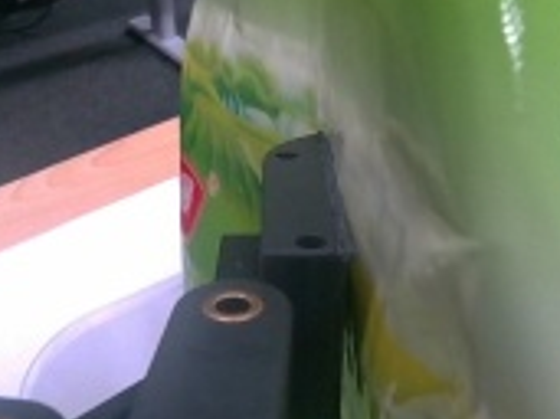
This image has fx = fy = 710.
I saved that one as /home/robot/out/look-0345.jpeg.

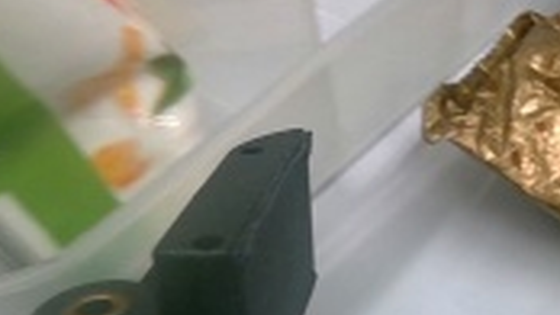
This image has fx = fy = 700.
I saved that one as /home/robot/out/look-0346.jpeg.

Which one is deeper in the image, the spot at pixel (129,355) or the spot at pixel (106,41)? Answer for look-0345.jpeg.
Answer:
The spot at pixel (106,41) is the farther one.
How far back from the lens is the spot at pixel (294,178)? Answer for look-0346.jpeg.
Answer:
It's about 100 millimeters away.
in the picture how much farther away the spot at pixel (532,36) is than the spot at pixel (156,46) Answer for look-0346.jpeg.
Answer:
Around 28 millimeters, I think.
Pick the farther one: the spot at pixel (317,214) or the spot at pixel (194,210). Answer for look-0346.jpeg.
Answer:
Looks like the spot at pixel (317,214).
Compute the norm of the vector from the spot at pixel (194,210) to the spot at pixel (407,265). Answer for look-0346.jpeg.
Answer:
Somewhere around 96 millimeters.
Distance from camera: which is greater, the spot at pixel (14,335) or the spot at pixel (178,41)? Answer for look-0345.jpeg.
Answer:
The spot at pixel (178,41) is deeper.
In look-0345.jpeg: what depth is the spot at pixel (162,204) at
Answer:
350 millimeters from the camera.
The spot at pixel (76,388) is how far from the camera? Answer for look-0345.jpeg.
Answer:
It's roughly 169 millimeters from the lens.
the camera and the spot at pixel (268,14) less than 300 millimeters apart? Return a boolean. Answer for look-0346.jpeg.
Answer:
true
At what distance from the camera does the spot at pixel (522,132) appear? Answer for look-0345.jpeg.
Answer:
58 millimeters.
